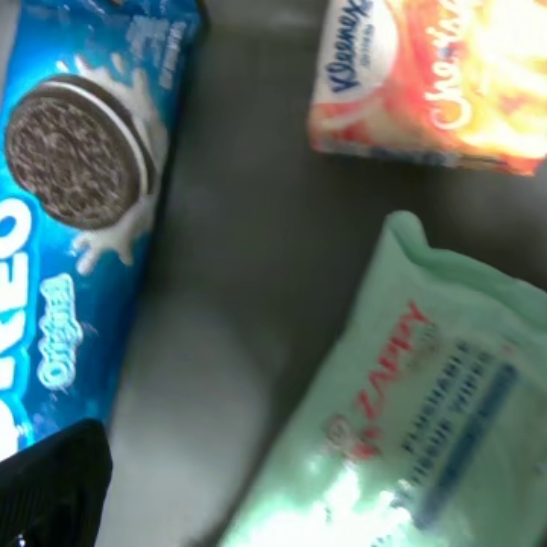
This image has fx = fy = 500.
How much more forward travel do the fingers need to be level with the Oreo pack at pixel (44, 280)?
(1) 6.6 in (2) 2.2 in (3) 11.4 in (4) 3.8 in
(2) 2.2 in
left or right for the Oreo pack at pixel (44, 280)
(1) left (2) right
(1) left
